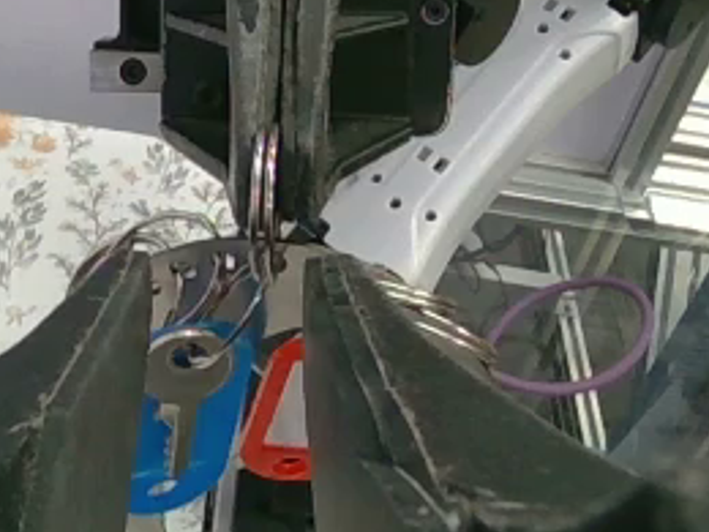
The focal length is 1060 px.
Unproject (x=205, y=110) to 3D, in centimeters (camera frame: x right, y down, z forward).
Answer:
(-3.0, -3.1, 20.9)

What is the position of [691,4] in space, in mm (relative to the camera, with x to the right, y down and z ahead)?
(172, -135, 550)

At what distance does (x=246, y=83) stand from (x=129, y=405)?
57mm

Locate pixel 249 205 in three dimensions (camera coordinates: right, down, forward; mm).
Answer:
(-15, -9, 148)

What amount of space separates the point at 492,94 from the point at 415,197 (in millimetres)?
66

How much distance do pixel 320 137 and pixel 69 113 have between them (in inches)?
28.78

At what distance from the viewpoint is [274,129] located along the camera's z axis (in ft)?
0.499

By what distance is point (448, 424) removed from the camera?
89mm

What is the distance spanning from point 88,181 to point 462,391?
68.5 cm

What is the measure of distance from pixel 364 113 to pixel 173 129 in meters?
0.039

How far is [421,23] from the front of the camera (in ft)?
0.714

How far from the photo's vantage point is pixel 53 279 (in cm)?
67.7

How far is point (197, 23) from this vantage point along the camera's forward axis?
0.676ft

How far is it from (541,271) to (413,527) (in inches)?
29.92

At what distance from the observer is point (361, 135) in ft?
0.691

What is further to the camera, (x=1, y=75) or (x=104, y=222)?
(x=1, y=75)

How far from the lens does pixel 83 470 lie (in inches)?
3.42

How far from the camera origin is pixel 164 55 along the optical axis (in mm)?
212

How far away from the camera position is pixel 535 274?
0.802 m
